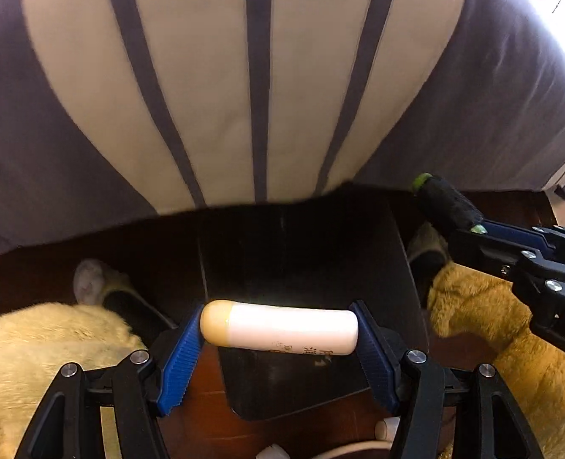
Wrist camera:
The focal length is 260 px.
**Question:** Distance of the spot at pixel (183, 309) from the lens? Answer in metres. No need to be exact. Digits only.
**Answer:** 0.39

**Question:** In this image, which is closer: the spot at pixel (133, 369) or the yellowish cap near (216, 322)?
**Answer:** spot at pixel (133, 369)

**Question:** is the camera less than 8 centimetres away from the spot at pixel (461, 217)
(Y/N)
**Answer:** N

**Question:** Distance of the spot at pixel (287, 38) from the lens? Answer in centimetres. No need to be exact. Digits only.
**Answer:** 9

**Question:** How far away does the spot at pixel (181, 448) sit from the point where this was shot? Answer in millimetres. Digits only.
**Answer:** 312

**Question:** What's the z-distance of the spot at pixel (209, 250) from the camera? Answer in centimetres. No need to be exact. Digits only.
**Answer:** 24

